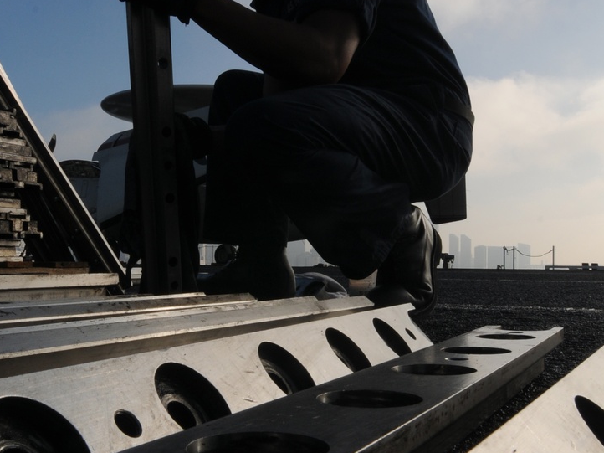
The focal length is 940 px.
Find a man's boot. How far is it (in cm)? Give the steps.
Pixel: (411, 266)
Endpoints: (401, 301), (423, 213)
Span in pixels = √((423 - 401)² + (301 - 213)²) = 91 px
True span ≈ 20.6 cm
Depth = focal length · true span / span in pixels = 940 · 20.6 / 91 = 212.8 cm
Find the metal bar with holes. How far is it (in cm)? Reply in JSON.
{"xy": [150, 69], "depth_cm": 206.6}
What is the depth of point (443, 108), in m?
2.036
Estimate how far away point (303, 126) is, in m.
1.778
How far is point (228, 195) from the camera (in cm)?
211.6
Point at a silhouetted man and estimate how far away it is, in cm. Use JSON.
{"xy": [314, 81], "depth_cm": 185.7}
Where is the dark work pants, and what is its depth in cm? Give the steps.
Pixel: (325, 167)
Endpoints: (209, 167), (468, 162)
Span in pixels = √((468 - 209)² + (167 - 162)²) = 259 px
True span ≈ 53.1 cm
Depth = focal length · true span / span in pixels = 940 · 53.1 / 259 = 192.7 cm
